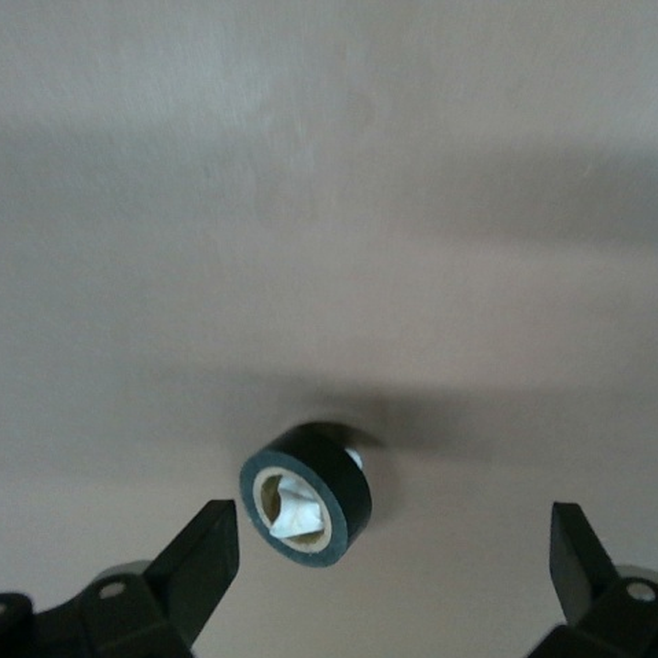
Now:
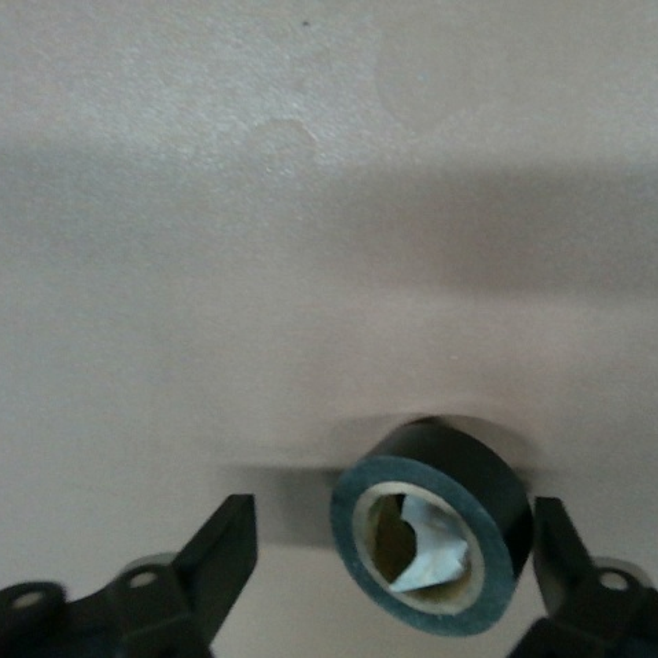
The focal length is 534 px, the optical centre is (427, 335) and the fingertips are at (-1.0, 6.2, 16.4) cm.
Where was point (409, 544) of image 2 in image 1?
[277, 504]
